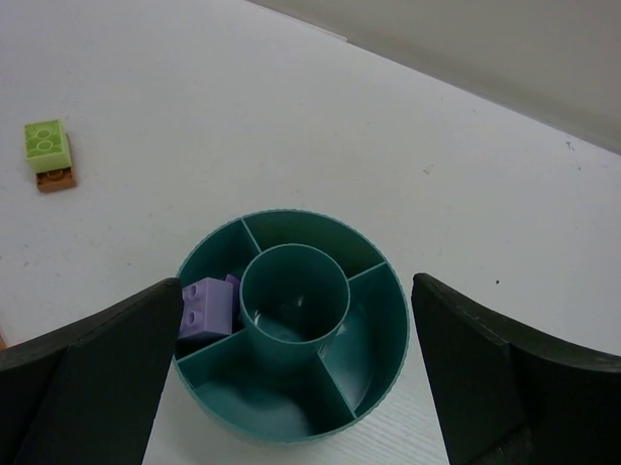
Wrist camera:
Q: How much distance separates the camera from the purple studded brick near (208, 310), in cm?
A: 22.5
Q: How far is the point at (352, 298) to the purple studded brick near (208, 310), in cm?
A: 11.3
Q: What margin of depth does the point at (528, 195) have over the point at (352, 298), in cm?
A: 16.4
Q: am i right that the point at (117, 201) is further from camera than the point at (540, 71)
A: No.
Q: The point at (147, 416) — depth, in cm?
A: 11.6
